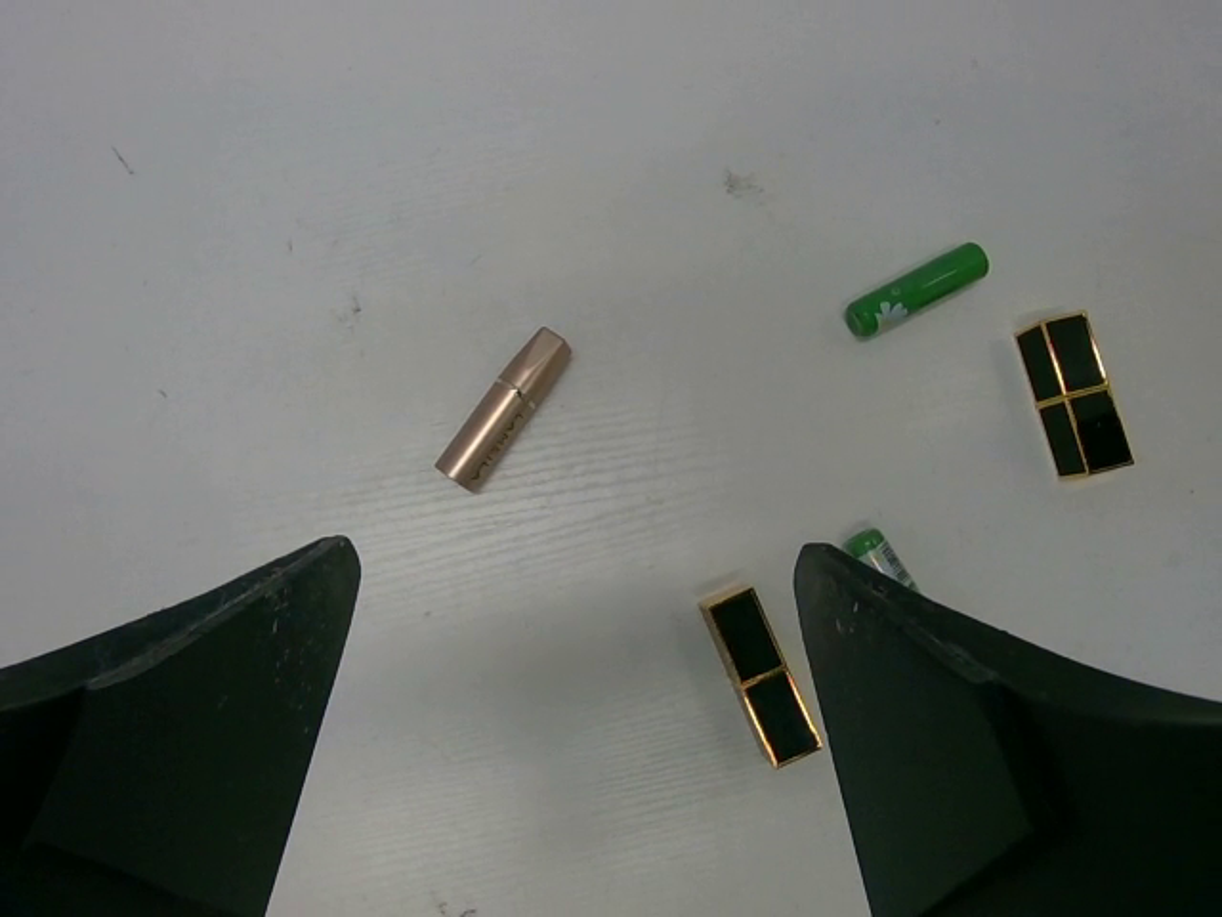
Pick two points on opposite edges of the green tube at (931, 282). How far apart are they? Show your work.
Real span ~ 7.3 cm
Endpoints: (849, 326), (986, 254)
Span in pixels = sqrt((986 - 849)**2 + (326 - 254)**2) = 155 px
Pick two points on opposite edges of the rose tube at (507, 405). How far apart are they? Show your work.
Real span ~ 7.9 cm
Endpoints: (453, 480), (559, 335)
Span in pixels = sqrt((559 - 453)**2 + (480 - 335)**2) = 180 px
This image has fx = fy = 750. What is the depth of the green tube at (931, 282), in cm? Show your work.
Depth = focal length * real span / span in pixels = 750 * 7.3 / 155 = 35.3 cm
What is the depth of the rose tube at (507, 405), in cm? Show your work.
Depth = focal length * real span / span in pixels = 750 * 7.9 / 180 = 32.9 cm
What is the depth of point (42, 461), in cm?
33.3
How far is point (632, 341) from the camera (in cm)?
35.0
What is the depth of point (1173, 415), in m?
0.36
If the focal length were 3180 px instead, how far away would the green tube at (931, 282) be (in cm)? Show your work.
Depth = focal length * real span / span in pixels = 3180 * 7.3 / 155 = 149.8 cm
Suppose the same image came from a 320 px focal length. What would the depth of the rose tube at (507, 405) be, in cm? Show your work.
Depth = focal length * real span / span in pixels = 320 * 7.9 / 180 = 14.0 cm
